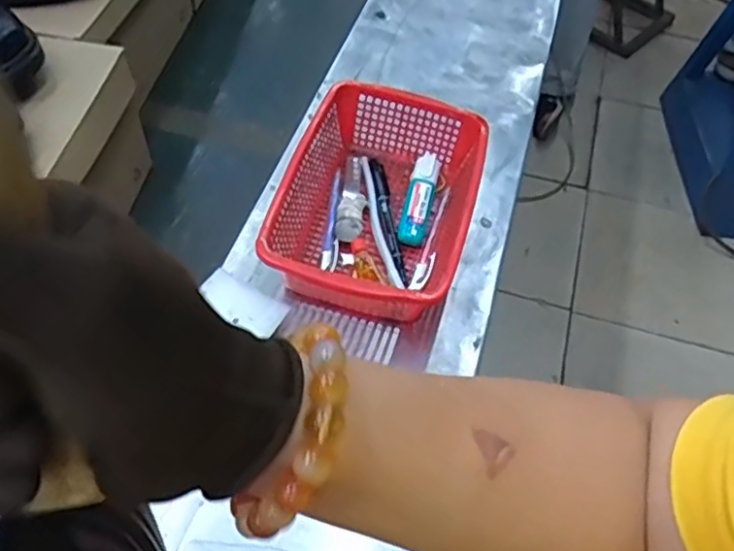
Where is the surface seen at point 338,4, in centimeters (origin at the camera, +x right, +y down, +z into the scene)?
(-3.7, -34.9, 85.3)

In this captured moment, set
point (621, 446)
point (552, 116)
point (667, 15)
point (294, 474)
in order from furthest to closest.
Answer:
point (667, 15) > point (552, 116) > point (621, 446) > point (294, 474)

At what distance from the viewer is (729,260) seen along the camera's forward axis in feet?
5.28

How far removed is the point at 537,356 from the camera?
139.0 centimetres

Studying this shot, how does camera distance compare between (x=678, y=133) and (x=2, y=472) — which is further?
(x=678, y=133)

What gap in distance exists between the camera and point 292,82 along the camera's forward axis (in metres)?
0.73

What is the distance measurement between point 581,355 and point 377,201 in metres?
0.97

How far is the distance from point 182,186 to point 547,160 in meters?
1.32

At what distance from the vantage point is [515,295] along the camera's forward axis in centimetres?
148.2

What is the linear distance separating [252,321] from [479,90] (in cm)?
40.2

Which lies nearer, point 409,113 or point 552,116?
point 409,113

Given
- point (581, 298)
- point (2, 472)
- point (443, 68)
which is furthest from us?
point (581, 298)

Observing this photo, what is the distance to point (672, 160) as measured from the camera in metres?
1.79

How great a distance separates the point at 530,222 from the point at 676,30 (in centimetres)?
109.6

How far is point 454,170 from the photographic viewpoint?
2.067 feet

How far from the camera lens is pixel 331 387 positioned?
19.3cm

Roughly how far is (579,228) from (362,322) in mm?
1251

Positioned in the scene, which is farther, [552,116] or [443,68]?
[552,116]

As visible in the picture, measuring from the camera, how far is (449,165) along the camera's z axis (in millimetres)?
633

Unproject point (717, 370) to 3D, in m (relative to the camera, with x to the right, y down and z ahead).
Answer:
(0.750, 0.202, 1.414)

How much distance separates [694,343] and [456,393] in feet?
4.61

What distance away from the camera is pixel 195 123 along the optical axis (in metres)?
0.70

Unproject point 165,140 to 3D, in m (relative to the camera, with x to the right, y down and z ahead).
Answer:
(-0.206, -0.139, 0.678)
